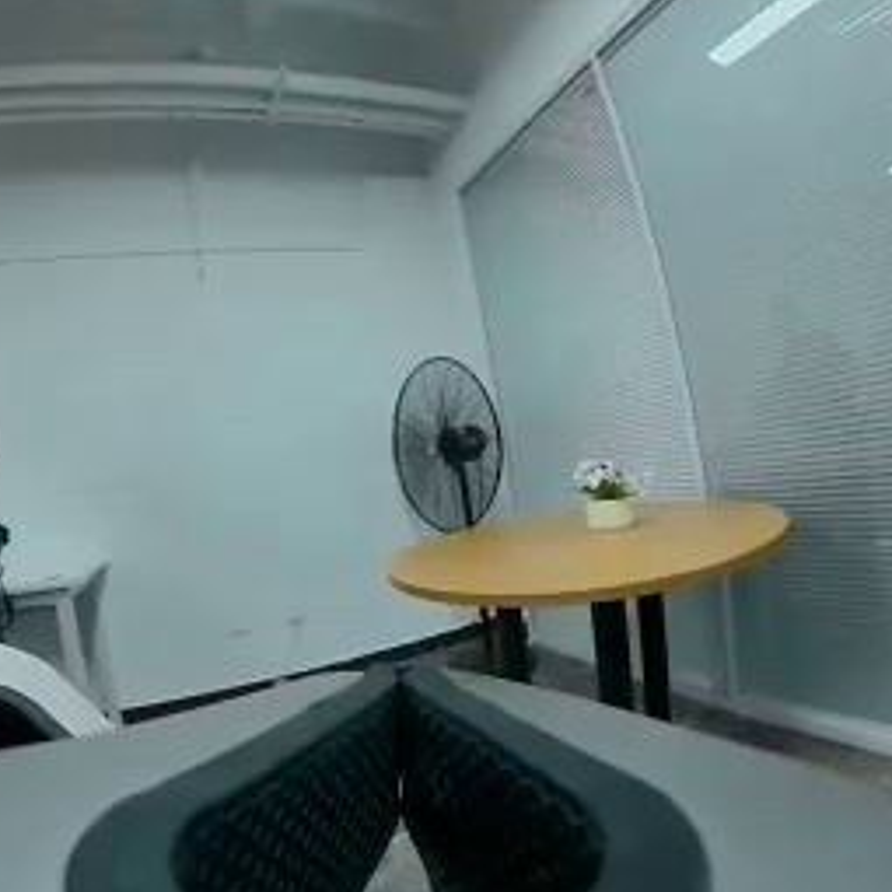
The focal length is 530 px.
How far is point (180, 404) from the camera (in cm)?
231.0
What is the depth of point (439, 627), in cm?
264.0
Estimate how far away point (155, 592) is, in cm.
215.5
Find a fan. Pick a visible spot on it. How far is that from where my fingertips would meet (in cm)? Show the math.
Where the fingertips would meet: pixel (370, 659), depth ≈ 10.7 cm
Fan: pixel (442, 421), depth ≈ 239.3 cm
Ahead = object depth − fingertip depth = 239.3 − 10.7 = 228.6 cm
Right of the fingertips ≈ 18.6 cm
Down from the fingertips ≈ -1.0 cm
Distance = √(ahead² + right² + down²) = √(228.6² + 18.6² + (-1.0)²) = 229.4 cm
